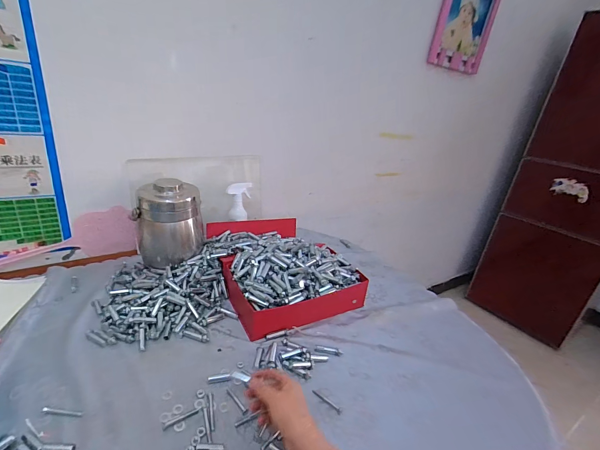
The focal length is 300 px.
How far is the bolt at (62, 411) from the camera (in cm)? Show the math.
Edges: (41, 410), (82, 416)
Real span: about 6.3 cm
Apparent span = sqrt((82 - 41)^2 + (416 - 410)^2) = 41 px
Distance = focal length * real span / apparent span = 300 * 6.3 / 41 = 46.1 cm
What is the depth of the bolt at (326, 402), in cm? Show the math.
Edges: (312, 389), (341, 413)
Real span: about 6.3 cm
Apparent span = sqrt((341 - 312)^2 + (413 - 389)^2) = 38 px
Distance = focal length * real span / apparent span = 300 * 6.3 / 38 = 49.7 cm
